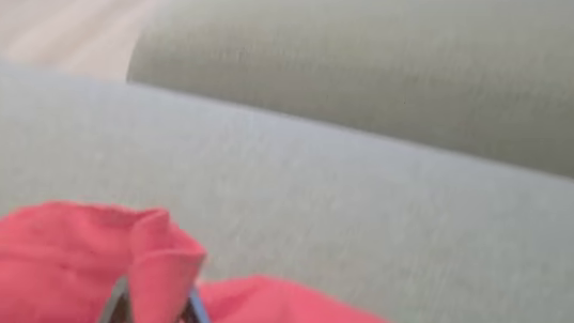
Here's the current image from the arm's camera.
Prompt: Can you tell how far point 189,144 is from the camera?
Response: 319 mm

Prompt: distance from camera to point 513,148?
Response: 463 mm

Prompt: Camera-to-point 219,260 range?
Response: 235 mm

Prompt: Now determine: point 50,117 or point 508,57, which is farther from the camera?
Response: Point 508,57

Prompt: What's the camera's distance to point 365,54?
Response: 492 mm

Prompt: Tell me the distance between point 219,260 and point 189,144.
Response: 104 mm

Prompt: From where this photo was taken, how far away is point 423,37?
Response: 494 mm

